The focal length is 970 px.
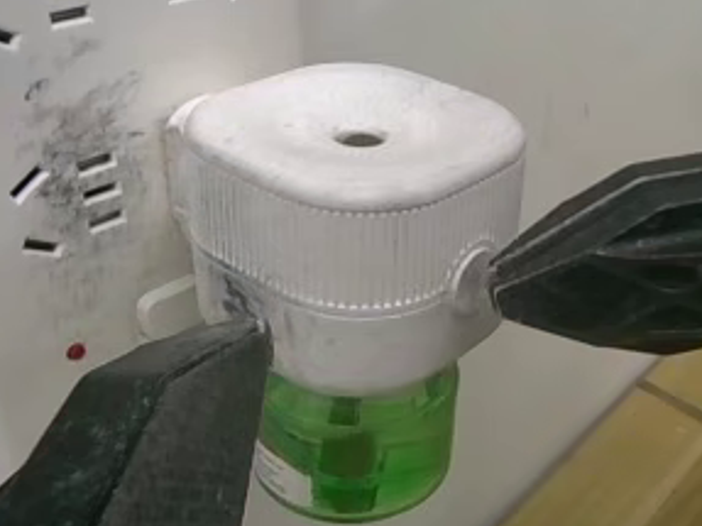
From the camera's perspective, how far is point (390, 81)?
18.9cm

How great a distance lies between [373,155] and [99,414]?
0.09 metres

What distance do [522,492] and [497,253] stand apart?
319 millimetres

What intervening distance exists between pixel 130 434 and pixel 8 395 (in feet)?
0.46

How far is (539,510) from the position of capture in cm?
43.9

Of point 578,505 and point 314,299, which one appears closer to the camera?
point 314,299

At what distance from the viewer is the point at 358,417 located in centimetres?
17.3

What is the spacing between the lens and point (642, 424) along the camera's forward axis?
1.584 ft

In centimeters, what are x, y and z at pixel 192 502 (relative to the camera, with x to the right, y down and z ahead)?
(-1.3, 2.0, 8.2)

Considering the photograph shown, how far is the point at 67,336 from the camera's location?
8.28 inches

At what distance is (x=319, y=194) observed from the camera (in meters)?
0.15

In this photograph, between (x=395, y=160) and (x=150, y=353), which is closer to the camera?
(x=150, y=353)

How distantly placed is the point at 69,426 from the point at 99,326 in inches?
5.56

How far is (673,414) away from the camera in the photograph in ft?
1.60

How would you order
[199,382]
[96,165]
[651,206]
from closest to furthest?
[199,382] → [651,206] → [96,165]

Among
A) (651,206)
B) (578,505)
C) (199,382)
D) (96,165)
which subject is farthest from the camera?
(578,505)

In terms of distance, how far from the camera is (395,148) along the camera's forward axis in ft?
0.54

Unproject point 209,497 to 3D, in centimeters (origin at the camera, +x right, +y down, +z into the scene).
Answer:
(-1.2, 2.0, 8.6)

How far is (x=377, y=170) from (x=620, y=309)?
0.144ft

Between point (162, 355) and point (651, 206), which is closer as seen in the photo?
point (162, 355)

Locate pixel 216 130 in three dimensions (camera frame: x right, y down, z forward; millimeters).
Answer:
(-23, -23, 169)

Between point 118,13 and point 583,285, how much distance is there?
0.10 m

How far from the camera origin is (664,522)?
42.0cm
